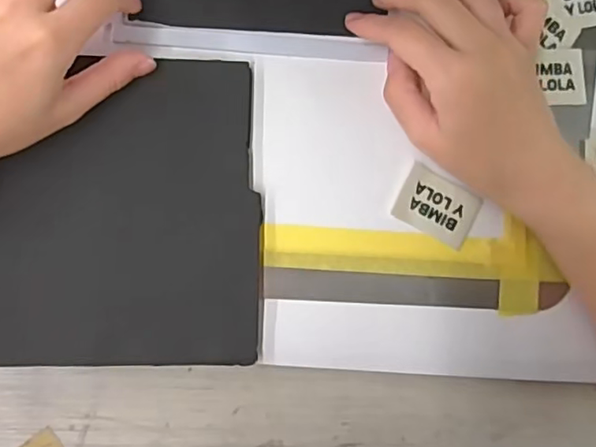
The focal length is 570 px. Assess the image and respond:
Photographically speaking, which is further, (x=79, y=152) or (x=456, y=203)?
(x=456, y=203)

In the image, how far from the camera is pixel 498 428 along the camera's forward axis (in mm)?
384

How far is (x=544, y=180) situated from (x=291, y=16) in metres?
0.165

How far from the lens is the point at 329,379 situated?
14.17 inches

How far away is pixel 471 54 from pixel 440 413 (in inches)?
8.70

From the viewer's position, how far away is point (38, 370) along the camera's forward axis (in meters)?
0.323

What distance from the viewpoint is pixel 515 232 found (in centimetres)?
35.4

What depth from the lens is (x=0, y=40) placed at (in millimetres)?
242

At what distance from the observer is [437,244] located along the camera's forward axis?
0.346m

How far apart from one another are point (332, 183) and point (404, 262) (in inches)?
2.43

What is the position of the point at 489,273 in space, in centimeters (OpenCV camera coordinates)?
(11.3, 2.8, 35.4)

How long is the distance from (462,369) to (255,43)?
0.766ft

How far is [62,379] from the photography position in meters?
0.326

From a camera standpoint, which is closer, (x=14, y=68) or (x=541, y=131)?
(x=14, y=68)

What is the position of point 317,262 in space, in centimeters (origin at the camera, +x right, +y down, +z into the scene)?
(1.0, 2.1, 33.3)

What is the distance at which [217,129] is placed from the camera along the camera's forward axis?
12.41 inches

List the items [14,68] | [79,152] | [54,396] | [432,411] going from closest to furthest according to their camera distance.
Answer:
[14,68], [79,152], [54,396], [432,411]

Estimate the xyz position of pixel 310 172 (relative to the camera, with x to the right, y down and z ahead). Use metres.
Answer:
(0.006, -0.031, 0.334)

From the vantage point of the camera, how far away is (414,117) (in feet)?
1.037

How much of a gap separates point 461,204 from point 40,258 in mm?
242

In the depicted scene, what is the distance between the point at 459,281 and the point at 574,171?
0.089 m

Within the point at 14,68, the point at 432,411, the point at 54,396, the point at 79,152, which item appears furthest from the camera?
the point at 432,411

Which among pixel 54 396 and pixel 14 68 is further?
pixel 54 396
